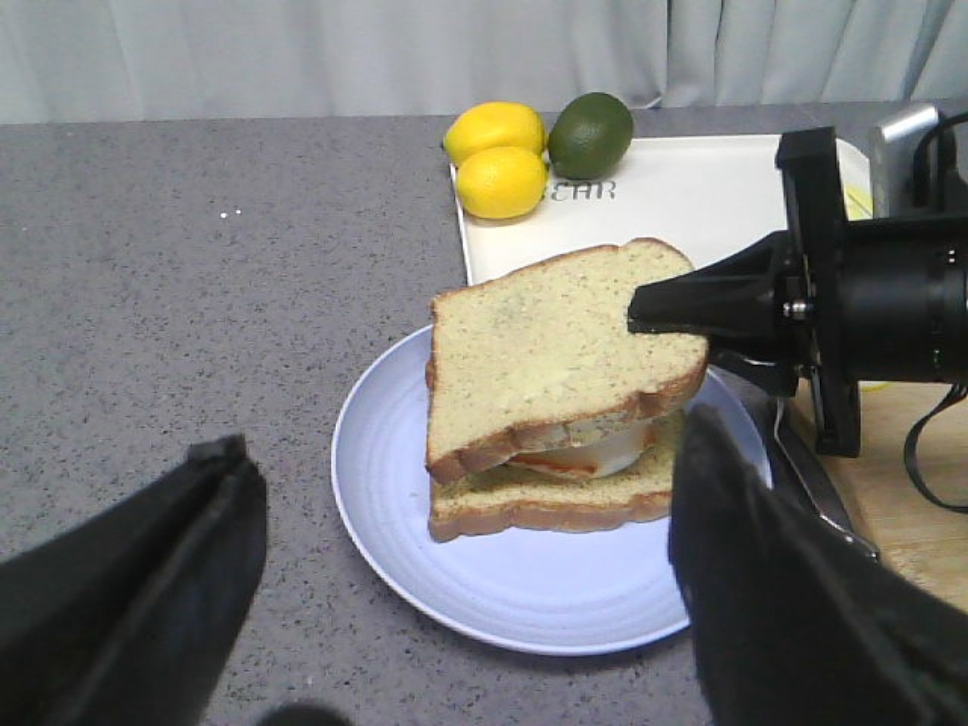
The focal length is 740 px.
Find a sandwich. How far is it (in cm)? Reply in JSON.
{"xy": [555, 409], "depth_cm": 32.9}
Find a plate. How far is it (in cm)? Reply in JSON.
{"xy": [549, 593], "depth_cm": 35.0}
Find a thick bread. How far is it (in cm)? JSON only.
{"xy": [539, 366], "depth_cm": 35.1}
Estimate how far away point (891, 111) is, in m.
0.793
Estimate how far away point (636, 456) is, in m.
0.374
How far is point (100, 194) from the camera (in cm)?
62.3
